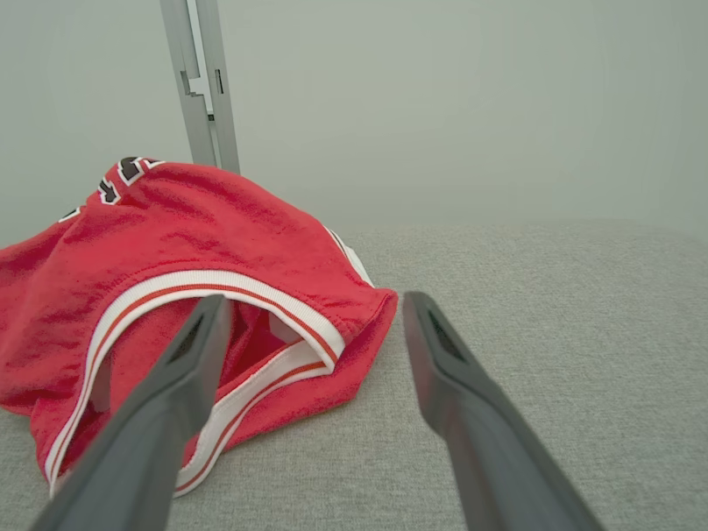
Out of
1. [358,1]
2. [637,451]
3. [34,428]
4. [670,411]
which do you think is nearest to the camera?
[34,428]

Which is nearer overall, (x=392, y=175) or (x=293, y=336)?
(x=293, y=336)

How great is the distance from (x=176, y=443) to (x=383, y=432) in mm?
174

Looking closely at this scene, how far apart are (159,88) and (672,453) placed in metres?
0.734

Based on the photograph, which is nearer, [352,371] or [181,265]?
[181,265]

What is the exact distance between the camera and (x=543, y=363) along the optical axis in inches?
11.14

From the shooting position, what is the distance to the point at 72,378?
0.668 ft

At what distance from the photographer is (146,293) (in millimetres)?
201

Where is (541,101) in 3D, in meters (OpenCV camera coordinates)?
(0.289, -0.256, 0.712)

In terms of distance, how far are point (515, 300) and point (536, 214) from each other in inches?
20.57

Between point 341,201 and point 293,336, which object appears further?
point 341,201

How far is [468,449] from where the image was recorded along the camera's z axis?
2.92 inches

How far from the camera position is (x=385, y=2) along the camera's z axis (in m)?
0.626

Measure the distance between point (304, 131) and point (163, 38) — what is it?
10.03 inches

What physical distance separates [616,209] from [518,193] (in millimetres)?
181

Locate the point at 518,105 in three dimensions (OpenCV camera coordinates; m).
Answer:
(0.255, -0.250, 0.712)

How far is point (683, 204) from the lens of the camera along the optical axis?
0.818m

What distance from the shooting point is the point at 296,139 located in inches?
28.07

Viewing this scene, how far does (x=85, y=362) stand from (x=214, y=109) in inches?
22.71

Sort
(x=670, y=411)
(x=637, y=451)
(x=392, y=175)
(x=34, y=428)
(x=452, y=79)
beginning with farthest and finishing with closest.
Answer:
(x=392, y=175), (x=452, y=79), (x=670, y=411), (x=637, y=451), (x=34, y=428)

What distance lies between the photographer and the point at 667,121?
2.430ft

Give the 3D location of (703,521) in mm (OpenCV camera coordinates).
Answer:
(155, 114, 203)

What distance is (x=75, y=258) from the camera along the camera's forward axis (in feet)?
0.664
